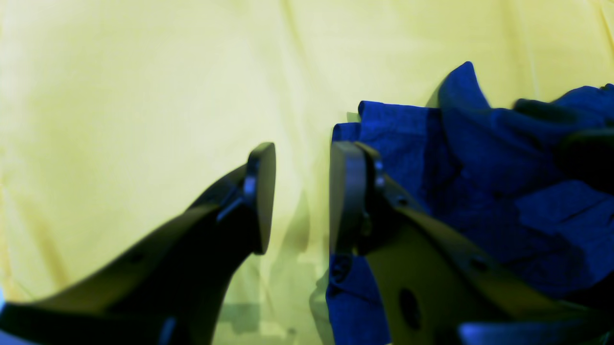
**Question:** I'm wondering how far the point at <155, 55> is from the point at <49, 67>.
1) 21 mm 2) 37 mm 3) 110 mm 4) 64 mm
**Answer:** 4

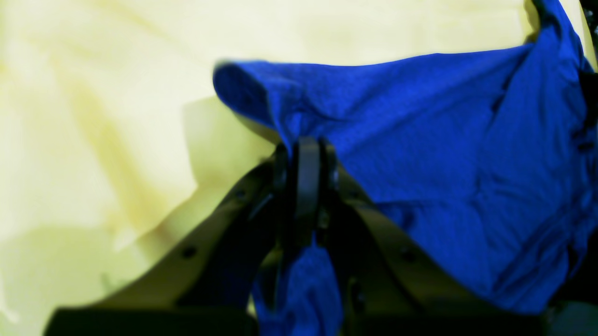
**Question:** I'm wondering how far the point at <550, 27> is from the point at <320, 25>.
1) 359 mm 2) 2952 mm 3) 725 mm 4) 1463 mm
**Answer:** 1

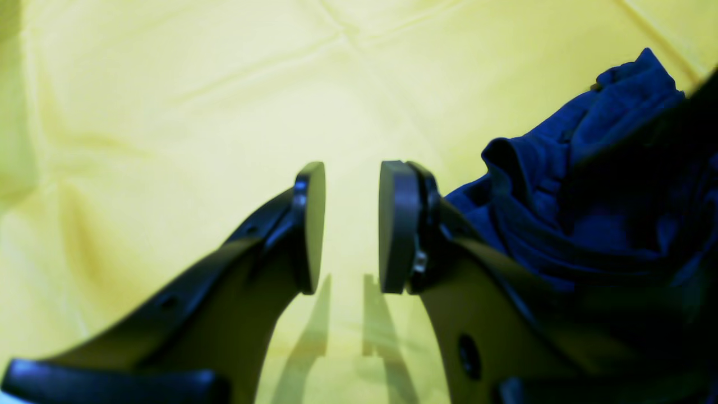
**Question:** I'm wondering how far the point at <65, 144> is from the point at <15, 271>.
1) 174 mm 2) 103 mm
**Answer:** 2

